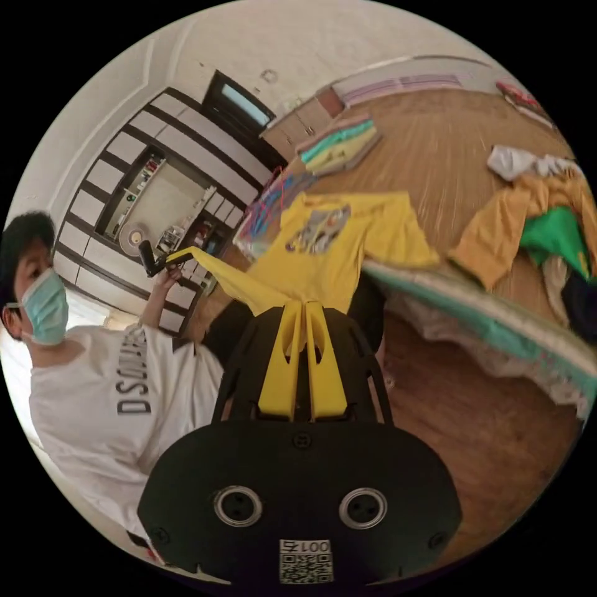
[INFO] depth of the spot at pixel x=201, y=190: 289.3 cm.
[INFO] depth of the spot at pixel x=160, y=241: 254.7 cm.
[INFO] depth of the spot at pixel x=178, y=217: 283.4 cm.
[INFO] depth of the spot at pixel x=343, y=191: 59.8 cm.
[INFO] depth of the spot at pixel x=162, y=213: 260.7 cm.
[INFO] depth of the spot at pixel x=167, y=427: 21.3 cm.
